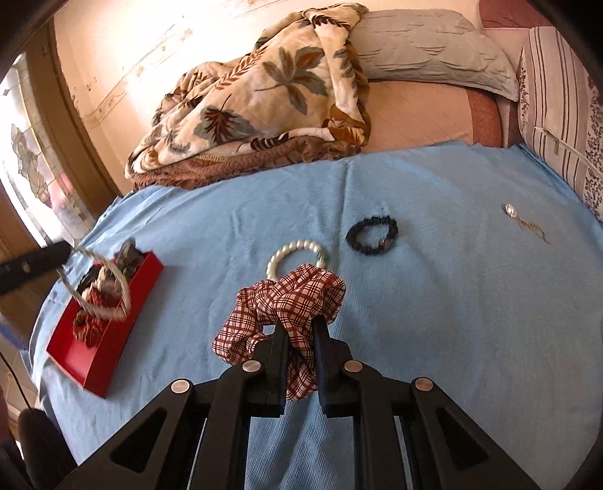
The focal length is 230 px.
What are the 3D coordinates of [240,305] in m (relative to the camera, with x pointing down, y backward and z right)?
(0.027, -0.139, -0.035)

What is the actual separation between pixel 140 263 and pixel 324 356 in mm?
331

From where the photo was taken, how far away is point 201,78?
54.8 cm

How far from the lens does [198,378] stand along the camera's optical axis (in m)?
0.186

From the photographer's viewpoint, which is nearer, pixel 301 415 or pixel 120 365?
pixel 301 415

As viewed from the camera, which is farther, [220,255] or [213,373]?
[220,255]

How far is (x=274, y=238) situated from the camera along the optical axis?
0.299 meters

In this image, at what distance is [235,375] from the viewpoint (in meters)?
0.073

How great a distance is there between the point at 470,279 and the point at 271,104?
17.17 inches

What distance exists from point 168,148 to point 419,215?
584 mm

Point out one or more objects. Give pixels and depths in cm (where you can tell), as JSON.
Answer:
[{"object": "small black beaded bracelet", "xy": [371, 235]}, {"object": "shallow red rectangular tray", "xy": [112, 339], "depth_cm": 21.6}, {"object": "pale stone", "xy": [521, 221]}, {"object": "strand", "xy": [101, 290]}]

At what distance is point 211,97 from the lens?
405 millimetres

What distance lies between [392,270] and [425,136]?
1.212 ft

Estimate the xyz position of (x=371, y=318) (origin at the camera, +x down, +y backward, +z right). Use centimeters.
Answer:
(4.8, -18.8, 6.3)

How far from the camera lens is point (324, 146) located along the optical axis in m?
0.435

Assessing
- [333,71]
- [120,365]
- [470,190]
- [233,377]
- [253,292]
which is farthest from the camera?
[333,71]

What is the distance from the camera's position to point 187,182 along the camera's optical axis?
0.554m

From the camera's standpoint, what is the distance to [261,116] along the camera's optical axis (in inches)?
15.43
